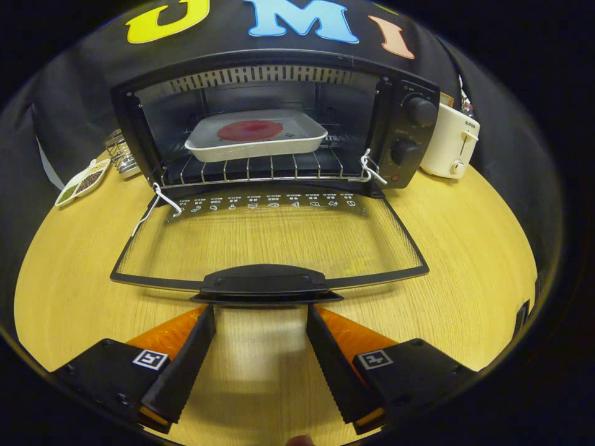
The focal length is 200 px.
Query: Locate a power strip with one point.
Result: Not in this picture
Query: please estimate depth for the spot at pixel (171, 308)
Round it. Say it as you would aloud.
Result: Fourteen centimetres
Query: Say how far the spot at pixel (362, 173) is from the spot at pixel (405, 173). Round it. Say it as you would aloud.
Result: Seven centimetres
